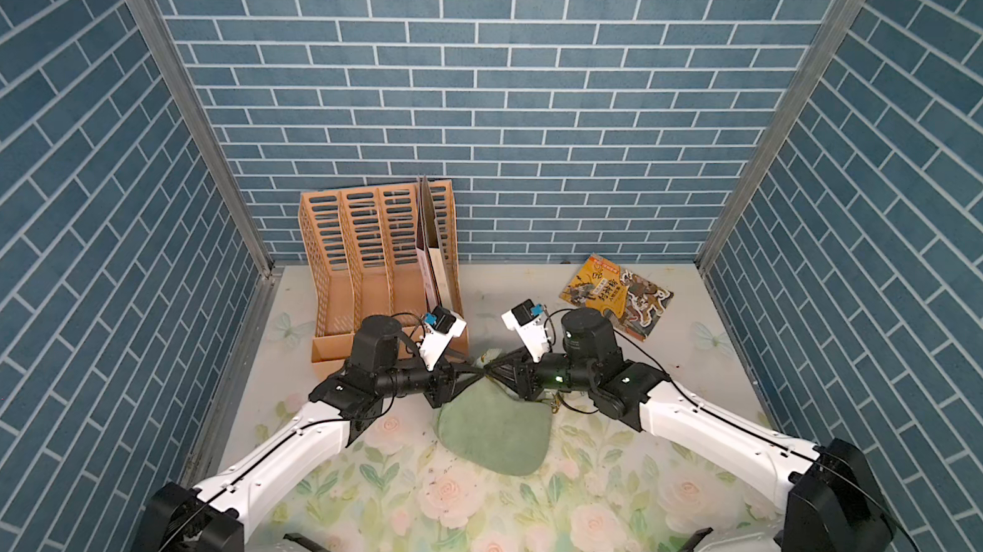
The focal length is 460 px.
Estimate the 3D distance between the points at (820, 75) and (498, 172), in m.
0.633
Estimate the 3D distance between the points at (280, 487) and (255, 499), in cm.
4.3
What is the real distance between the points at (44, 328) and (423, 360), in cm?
50.5
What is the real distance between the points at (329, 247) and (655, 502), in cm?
89.2
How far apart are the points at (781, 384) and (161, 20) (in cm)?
138.6
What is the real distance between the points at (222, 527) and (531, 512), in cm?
56.9
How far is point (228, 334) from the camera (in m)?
1.097
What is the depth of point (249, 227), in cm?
114.5
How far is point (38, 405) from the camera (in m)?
0.602
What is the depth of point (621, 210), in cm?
113.7
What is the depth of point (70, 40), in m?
0.655
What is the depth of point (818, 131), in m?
0.881
